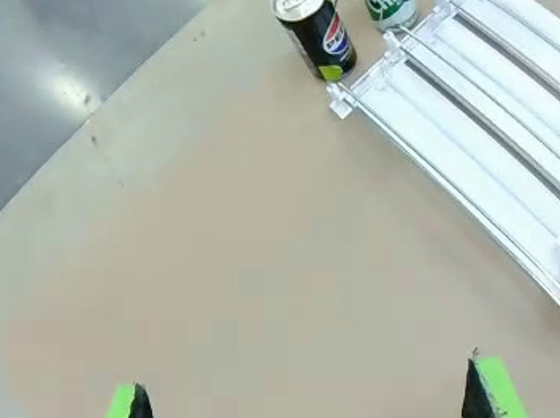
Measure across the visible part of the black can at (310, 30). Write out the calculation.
Actual size ~ 4.8 cm
Endpoints: (293, 39), (339, 16)
Apparent size = sqrt((339 - 293)**2 + (39 - 16)**2) = 51 px
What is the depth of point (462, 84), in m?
0.522
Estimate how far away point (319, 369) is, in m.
0.505
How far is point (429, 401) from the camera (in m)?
0.462
